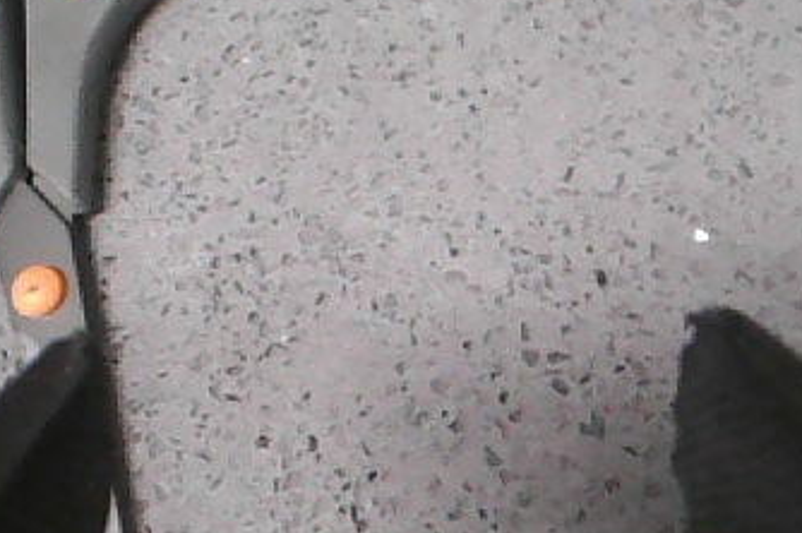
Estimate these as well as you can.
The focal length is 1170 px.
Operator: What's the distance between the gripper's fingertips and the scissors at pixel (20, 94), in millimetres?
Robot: 154
